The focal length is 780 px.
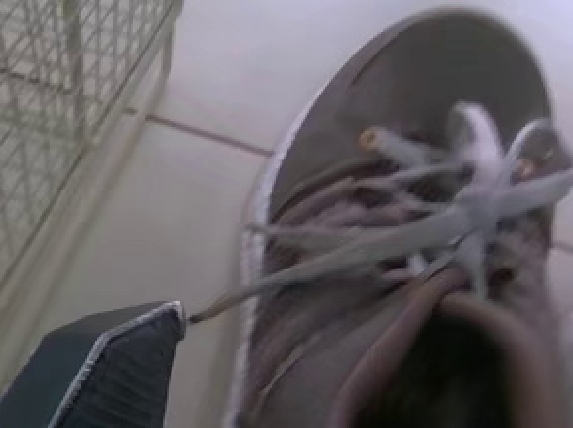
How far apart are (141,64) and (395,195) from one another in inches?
5.82

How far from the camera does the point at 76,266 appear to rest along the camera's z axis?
25.7 centimetres

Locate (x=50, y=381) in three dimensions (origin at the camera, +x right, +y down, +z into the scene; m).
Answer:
(-0.022, 0.015, 0.072)

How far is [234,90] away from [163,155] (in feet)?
0.149

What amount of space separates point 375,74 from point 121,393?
7.30 inches

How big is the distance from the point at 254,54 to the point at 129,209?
0.321ft

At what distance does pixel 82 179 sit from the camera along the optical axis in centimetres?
27.9

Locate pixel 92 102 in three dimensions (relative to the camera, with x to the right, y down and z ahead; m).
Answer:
(-0.067, -0.038, 0.288)

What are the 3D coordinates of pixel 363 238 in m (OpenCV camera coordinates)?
(0.017, 0.005, 0.171)

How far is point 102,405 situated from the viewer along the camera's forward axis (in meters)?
0.075

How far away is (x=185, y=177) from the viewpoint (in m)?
0.288

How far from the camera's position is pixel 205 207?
0.280 m

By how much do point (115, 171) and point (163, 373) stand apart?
0.643ft

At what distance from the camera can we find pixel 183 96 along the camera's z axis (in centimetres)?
31.5

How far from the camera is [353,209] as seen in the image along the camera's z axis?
19.5 centimetres

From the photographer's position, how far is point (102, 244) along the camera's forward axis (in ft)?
0.866

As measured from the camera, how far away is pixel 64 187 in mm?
275
